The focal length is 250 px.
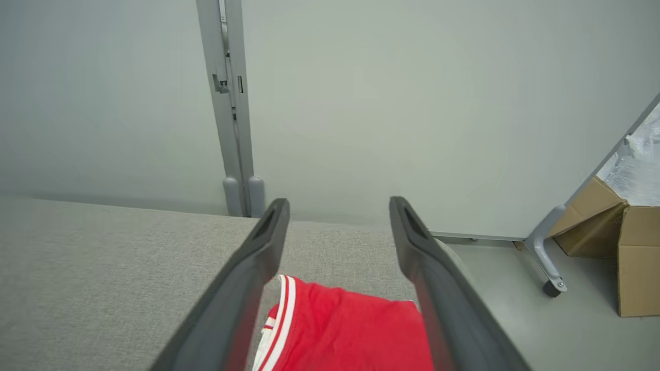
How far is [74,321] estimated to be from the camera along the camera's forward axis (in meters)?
0.233

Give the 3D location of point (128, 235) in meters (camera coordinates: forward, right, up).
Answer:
(0.327, -0.264, -0.069)

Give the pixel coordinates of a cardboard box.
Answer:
[618, 247]

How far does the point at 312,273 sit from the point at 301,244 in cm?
5.1

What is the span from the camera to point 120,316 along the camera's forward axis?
0.798ft

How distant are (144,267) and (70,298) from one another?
70mm

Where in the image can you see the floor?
[505,288]

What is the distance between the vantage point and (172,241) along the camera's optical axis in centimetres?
32.9

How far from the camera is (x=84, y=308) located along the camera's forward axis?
9.58 inches

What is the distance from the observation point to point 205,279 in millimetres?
288

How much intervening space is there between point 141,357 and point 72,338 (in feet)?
0.237

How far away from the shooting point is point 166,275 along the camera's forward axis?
0.285m

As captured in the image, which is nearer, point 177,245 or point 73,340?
point 73,340

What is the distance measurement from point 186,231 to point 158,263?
0.057 metres

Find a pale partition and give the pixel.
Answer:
(412, 102)

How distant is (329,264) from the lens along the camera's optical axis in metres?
0.330

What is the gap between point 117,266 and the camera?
0.938ft

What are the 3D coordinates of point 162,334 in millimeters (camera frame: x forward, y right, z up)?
(237, -160, -145)
